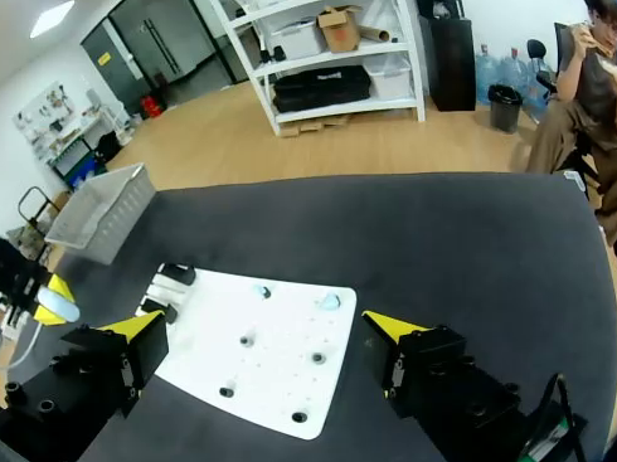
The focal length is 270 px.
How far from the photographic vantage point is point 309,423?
196 mm

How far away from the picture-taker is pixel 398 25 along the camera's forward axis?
1461 millimetres

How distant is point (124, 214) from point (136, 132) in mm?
4534

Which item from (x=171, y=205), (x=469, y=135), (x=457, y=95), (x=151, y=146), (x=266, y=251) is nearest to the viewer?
(x=266, y=251)

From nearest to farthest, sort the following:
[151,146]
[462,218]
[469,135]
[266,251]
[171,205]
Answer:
[462,218] < [266,251] < [171,205] < [469,135] < [151,146]

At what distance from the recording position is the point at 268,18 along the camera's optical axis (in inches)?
62.37

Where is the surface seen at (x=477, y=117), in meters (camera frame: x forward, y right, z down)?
(1.545, 1.278, -0.803)

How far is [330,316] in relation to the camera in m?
0.263

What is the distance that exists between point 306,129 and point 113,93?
161.96 inches

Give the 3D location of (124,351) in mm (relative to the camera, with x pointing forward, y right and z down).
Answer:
(63, -57, 40)

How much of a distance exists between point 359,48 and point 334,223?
1.517m

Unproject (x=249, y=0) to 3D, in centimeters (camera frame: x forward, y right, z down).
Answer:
(140.7, -36.8, -173.2)

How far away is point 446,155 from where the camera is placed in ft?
4.660

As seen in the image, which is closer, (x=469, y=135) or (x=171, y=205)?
(x=171, y=205)

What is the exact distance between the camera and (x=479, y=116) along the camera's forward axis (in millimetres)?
1543

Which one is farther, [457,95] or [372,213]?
[457,95]

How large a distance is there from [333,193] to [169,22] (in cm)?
411.4

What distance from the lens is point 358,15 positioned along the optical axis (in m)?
1.448

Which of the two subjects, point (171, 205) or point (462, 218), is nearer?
point (462, 218)

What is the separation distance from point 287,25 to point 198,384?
2033 mm

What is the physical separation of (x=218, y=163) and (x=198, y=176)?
0.672 feet

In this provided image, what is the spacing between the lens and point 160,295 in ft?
1.105

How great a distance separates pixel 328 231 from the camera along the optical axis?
13.47 inches
